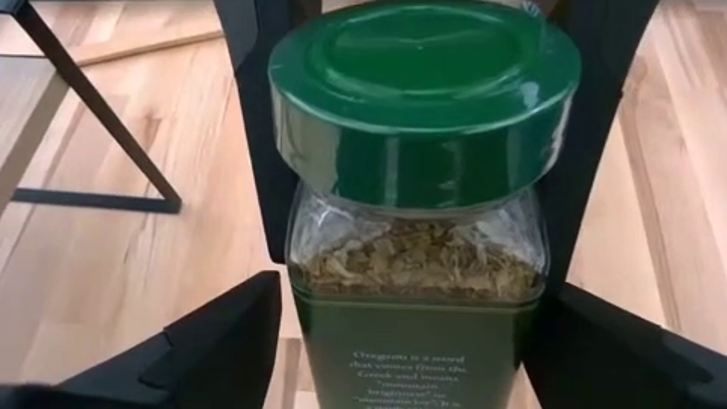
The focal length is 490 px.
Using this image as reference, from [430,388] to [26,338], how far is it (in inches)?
12.83

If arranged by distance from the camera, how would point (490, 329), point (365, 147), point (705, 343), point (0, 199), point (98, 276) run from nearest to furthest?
1. point (365, 147)
2. point (490, 329)
3. point (0, 199)
4. point (705, 343)
5. point (98, 276)

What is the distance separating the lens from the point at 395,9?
3.20 inches

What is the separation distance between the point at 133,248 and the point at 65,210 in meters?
0.069

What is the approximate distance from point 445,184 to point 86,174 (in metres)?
0.388

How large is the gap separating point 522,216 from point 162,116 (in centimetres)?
38.4

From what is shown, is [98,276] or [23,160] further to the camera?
[98,276]

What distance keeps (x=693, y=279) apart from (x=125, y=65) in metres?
0.475

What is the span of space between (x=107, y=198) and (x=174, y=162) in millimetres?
55

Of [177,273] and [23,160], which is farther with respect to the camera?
[177,273]

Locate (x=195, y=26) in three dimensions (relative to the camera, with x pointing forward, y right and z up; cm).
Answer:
(44.7, -15.5, 16.4)

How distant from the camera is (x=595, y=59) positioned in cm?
7.9

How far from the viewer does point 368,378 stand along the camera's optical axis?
0.093 meters

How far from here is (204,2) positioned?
0.471m

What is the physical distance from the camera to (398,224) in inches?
2.96

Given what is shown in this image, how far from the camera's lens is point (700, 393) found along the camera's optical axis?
0.188 feet

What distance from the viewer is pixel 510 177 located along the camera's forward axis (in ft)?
0.215

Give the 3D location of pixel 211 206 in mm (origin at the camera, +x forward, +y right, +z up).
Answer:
(357, -111, -1)

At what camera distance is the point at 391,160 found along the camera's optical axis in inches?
2.43

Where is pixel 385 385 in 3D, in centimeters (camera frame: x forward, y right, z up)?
(9.4, 0.4, -3.5)

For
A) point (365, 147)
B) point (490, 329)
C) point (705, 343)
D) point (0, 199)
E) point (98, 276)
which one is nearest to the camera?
point (365, 147)

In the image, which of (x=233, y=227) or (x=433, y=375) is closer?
(x=433, y=375)

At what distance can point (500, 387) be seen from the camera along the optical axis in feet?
0.306
